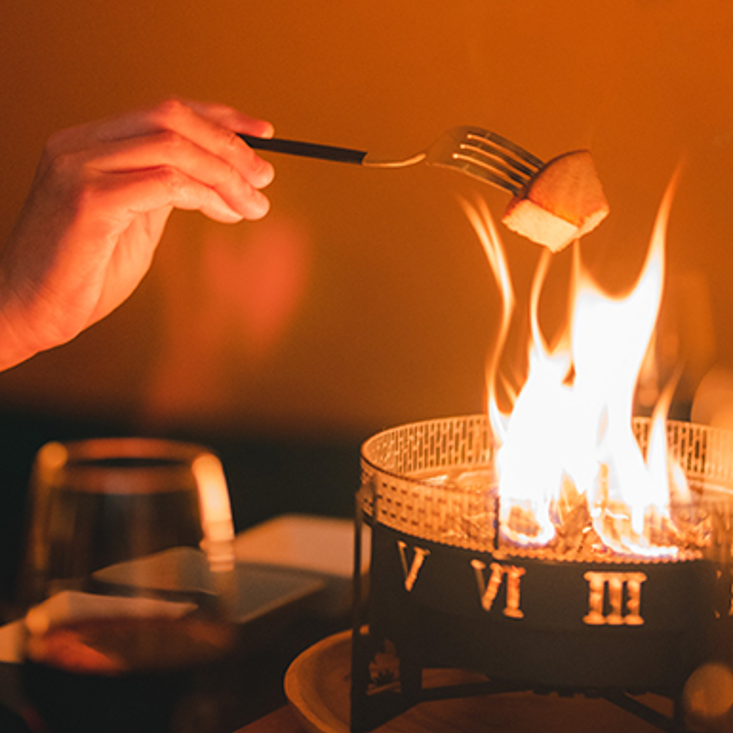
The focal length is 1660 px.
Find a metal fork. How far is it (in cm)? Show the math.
Position in the image: (442, 153)
Opposite edges: (240, 134), (541, 160)
Apparent size = √((541 - 240)² + (160 - 134)²) = 302 px
Physical size ≈ 15.5 cm
Distance = focal length · physical size / apparent size = 1660 · 15.5 / 302 = 85.2 cm
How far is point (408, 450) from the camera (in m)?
0.812
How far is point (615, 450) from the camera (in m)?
0.787
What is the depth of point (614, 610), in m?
0.685
